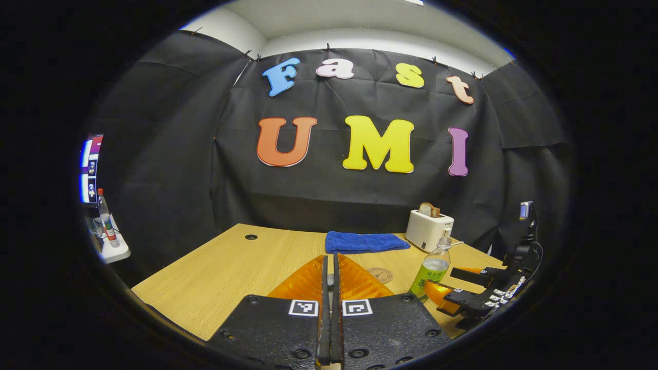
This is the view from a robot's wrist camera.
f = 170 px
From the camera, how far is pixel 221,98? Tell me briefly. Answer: Roughly 0.717 m from the viewpoint.
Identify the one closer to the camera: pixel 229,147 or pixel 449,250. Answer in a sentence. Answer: Pixel 449,250 sits closer.
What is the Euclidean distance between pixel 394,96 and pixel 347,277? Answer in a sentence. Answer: I get 0.966 m.
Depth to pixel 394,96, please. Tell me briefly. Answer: 0.721 m, roughly.
